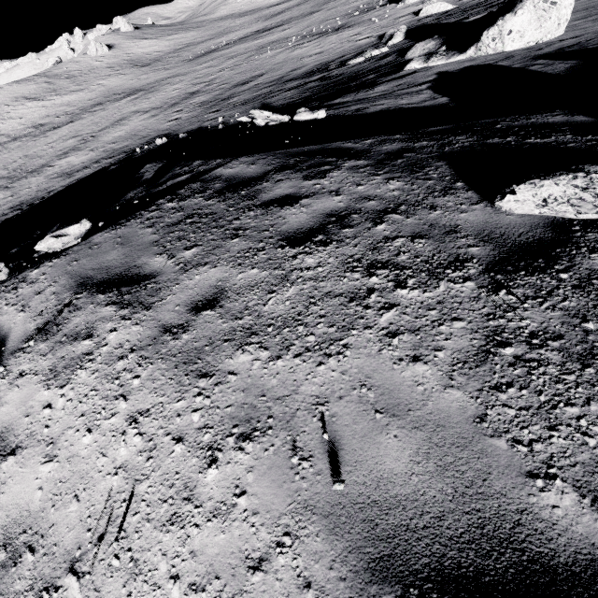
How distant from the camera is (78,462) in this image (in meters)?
2.35

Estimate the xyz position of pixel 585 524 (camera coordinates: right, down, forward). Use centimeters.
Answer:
(143, 113, 149)

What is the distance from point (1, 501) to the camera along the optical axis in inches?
93.4

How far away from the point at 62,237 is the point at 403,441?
453 centimetres

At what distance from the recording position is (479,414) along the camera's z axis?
192 cm

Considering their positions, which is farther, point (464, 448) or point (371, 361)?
point (371, 361)

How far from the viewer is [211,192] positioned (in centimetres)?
497

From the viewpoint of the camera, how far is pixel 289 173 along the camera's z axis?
4973mm

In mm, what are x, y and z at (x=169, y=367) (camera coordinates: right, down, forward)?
(-1132, 601, 2615)

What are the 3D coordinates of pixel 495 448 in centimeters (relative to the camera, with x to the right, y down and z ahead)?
(117, 89, 178)

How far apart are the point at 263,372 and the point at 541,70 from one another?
13542mm

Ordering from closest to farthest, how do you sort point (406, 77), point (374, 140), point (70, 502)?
point (70, 502) < point (374, 140) < point (406, 77)

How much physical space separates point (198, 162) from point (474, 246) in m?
6.41

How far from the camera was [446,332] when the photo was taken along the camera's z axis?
235cm

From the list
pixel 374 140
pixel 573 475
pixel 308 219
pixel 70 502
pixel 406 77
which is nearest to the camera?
pixel 573 475

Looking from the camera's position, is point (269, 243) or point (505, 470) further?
point (269, 243)

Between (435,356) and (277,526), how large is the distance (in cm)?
153

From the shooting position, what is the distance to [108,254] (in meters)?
4.09

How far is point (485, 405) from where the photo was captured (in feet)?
6.37

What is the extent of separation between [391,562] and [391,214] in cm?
317

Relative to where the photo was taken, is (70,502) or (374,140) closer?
(70,502)

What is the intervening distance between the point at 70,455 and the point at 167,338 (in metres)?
1.15

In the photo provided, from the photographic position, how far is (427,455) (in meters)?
1.82
